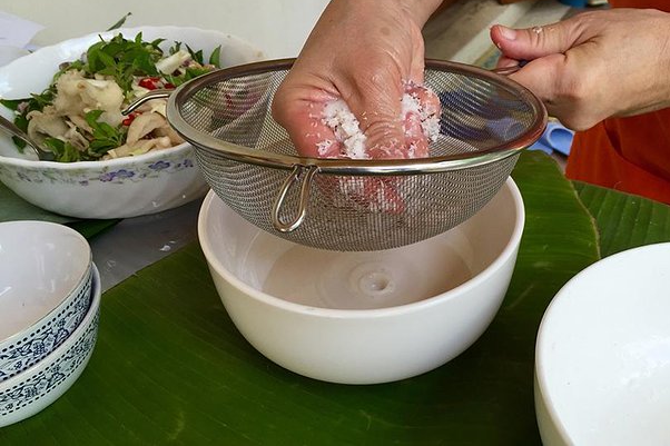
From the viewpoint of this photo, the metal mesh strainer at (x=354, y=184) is 22.0 in away.
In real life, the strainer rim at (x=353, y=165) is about 7.8 in long.
